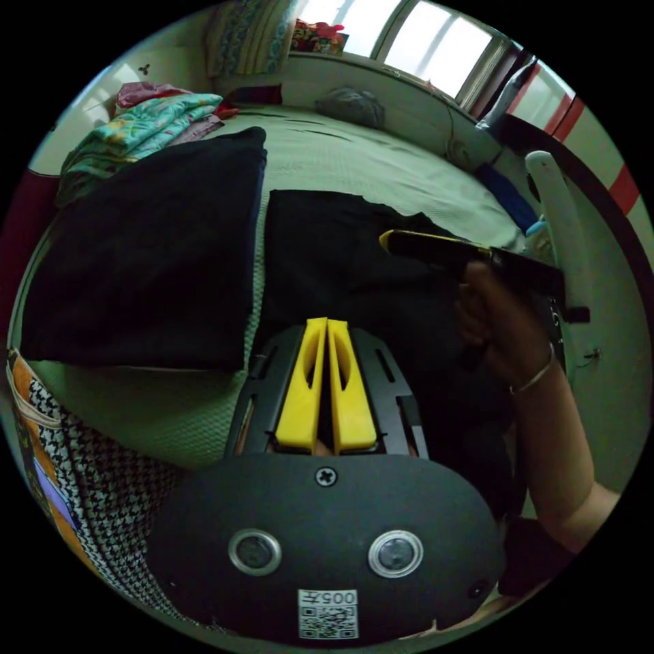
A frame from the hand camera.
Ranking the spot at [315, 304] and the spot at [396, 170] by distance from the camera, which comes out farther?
The spot at [396, 170]

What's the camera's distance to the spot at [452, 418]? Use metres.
0.349 metres

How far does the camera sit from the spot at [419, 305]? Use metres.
0.409 metres

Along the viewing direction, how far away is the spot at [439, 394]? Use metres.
0.354 metres

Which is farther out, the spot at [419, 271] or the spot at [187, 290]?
The spot at [419, 271]

